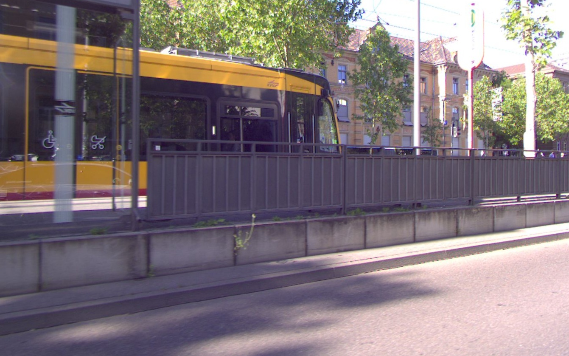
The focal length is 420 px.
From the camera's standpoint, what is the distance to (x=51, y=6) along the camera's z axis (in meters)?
3.99

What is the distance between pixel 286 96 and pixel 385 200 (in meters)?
5.96

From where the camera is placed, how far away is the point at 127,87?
4.52 metres

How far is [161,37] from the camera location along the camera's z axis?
867 cm

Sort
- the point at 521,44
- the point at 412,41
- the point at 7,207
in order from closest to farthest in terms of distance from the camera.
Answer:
the point at 7,207, the point at 412,41, the point at 521,44

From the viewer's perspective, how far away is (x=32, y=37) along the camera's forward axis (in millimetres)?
7062

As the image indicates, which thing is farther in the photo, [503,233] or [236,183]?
[503,233]

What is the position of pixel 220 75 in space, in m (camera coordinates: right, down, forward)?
(-1.38, -2.11, 8.84)

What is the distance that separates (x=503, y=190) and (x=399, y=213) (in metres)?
3.46

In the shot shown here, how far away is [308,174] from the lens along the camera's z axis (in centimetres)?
564

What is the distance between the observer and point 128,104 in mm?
4413

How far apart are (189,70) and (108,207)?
4.21 meters

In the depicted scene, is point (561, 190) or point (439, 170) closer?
point (439, 170)

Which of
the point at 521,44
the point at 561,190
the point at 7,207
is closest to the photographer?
the point at 7,207

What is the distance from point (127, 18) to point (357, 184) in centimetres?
365

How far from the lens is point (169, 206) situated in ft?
15.2

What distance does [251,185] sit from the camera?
5167 mm

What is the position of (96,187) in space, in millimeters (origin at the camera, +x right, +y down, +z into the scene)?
(-3208, 159, 7129)

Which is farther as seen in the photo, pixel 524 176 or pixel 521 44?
pixel 521 44

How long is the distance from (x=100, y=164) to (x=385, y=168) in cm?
512

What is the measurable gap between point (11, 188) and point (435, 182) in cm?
706

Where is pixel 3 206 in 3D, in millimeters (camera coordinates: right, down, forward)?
(-3199, 305, 4755)

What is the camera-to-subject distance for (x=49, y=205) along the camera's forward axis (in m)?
5.05
